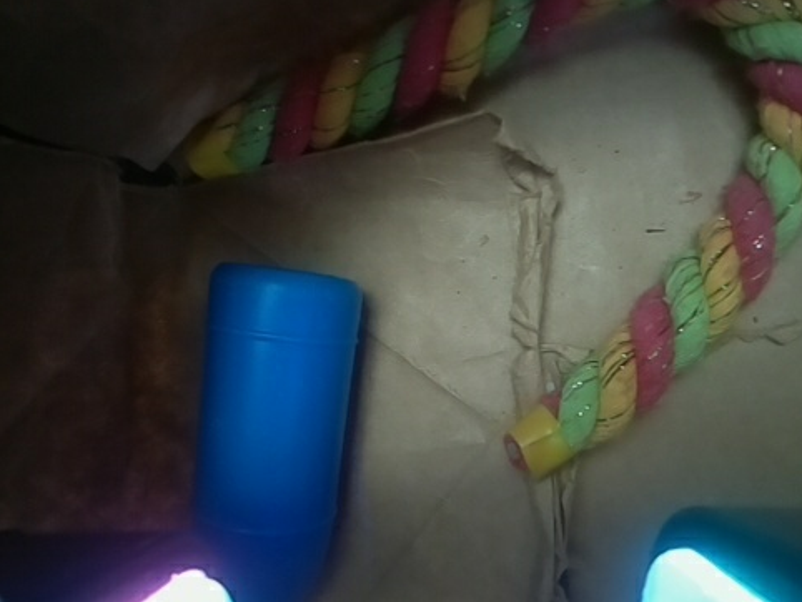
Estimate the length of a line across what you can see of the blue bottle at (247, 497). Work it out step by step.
Physical span ≈ 2.7 cm
Edges: (196, 493), (337, 505)
Span in the image = √((337 − 196)² + (505 − 493)²) = 142 px
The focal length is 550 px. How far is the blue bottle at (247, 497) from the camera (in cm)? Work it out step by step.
Distance from the camera = focal length × physical span / span in the image = 550 × 2.7 / 142 = 10.5 cm
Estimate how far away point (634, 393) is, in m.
0.11
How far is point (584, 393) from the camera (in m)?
0.11
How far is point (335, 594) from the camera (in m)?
0.12
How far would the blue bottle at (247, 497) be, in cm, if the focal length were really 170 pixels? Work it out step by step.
Distance from the camera = focal length × physical span / span in the image = 170 × 2.7 / 142 = 3.2 cm
